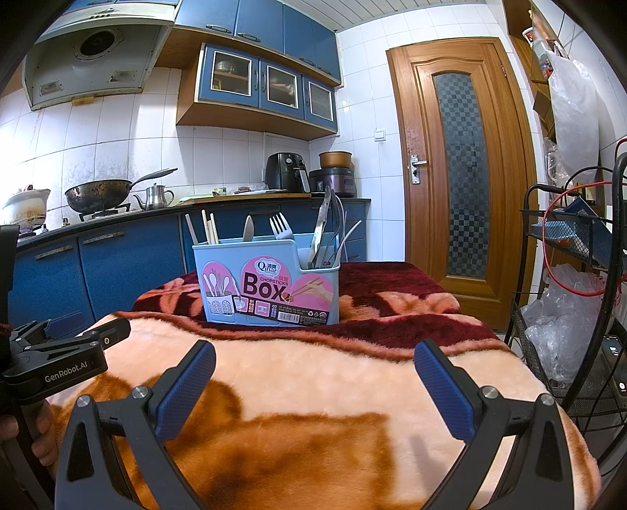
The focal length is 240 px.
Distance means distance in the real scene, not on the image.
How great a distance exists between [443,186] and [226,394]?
1.427m

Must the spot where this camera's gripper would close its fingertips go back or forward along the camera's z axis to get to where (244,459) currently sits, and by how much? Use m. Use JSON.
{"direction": "back", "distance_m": 0.019}

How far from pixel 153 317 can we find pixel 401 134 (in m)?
1.536

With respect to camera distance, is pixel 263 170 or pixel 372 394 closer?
pixel 372 394

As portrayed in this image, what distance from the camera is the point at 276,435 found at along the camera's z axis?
0.131m

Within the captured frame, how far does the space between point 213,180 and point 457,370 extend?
1475 millimetres

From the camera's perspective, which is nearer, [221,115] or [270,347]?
[270,347]

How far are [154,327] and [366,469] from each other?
31.6 cm

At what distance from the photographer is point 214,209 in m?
0.814

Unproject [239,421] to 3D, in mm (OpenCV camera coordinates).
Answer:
(-54, 107, 143)

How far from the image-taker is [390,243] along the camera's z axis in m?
1.574

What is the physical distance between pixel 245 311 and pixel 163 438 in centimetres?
24.4

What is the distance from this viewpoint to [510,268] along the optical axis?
1042 millimetres

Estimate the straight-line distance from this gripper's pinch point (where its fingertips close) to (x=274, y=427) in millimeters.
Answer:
76

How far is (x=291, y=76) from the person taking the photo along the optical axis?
1.172 m

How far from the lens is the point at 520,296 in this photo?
444 millimetres

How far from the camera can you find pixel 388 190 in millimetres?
1484

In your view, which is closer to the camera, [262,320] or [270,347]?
[270,347]

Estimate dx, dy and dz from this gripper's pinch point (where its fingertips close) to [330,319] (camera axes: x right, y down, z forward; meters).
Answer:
(0.020, 0.021, 0.165)

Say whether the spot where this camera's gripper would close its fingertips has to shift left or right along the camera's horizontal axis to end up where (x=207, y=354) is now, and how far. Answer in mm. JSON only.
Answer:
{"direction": "left", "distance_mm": 50}

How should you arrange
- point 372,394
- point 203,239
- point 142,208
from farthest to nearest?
point 142,208
point 203,239
point 372,394

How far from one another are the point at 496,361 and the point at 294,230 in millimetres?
1048

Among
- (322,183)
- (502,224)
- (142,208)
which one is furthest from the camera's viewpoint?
(322,183)

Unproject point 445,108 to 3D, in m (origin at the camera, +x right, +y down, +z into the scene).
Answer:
(0.776, -0.972, 1.018)

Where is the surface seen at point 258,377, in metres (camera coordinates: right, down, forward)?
(-0.049, 0.092, 0.194)

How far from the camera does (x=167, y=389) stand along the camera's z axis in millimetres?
66

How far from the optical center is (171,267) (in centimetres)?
72.7
